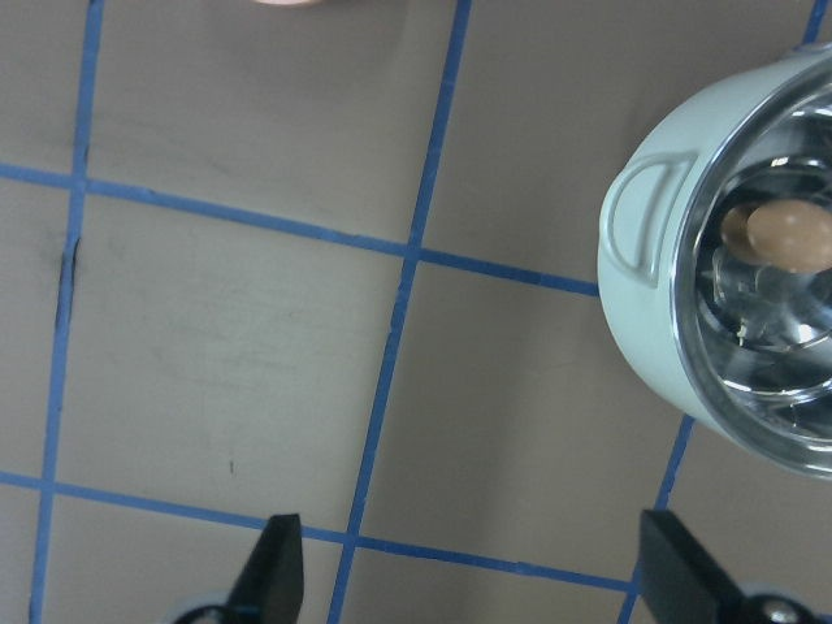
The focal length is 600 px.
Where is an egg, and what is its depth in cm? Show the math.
Position in the image: (787, 230)
Edges: (788, 199), (788, 271)
Apparent size = 271 - 199 = 72 px
Real size ≈ 4.5 cm
Depth = focal length · real size / apparent size = 600 · 4.5 / 72 = 37.5 cm
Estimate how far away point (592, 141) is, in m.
0.43
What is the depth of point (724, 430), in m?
0.33
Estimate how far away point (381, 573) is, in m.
0.49
